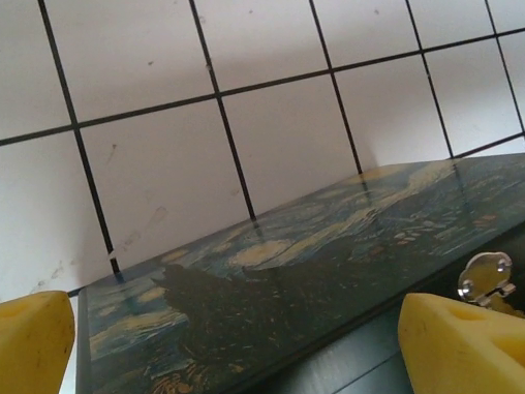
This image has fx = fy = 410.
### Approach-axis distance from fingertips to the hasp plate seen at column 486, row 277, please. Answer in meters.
0.028

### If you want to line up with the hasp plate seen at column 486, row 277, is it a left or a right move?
right

